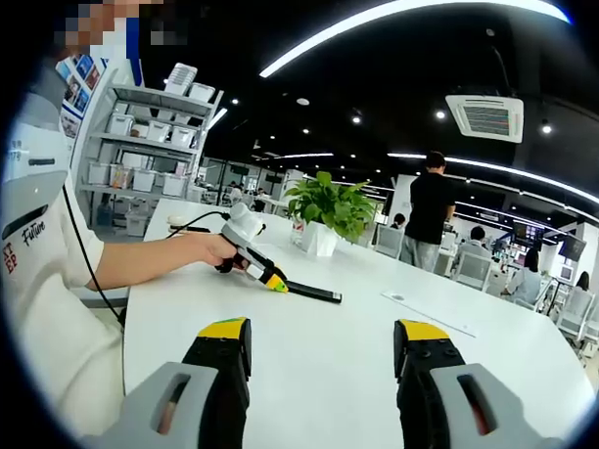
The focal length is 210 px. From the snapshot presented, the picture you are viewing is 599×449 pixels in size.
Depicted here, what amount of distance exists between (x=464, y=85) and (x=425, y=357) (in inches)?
116.40

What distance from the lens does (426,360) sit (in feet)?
0.189

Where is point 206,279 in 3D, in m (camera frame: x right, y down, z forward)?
(-0.195, 0.111, 0.386)

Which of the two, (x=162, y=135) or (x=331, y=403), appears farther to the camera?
(x=162, y=135)

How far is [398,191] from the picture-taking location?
4908 millimetres

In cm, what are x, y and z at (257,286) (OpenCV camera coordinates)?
(-9.1, 13.2, 42.5)

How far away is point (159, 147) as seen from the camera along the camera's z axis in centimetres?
182.4

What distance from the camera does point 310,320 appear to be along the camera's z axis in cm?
33.0

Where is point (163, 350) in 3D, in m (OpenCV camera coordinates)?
(-0.162, 0.143, 0.167)

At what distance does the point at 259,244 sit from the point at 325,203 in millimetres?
297

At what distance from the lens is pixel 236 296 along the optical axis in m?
0.355

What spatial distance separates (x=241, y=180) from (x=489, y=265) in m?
5.762

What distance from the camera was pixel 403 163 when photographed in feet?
15.357

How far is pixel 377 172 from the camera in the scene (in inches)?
200.50

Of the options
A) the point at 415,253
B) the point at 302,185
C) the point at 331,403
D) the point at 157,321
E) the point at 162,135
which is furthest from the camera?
the point at 162,135

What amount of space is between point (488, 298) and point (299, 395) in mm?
943

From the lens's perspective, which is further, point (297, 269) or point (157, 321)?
point (297, 269)

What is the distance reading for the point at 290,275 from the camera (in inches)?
20.95

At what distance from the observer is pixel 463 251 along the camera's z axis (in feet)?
6.158

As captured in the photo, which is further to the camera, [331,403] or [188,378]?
[331,403]

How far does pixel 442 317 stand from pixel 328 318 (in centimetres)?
32.0

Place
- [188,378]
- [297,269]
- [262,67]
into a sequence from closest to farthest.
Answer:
[188,378] < [297,269] < [262,67]

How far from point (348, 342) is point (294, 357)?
0.327 feet
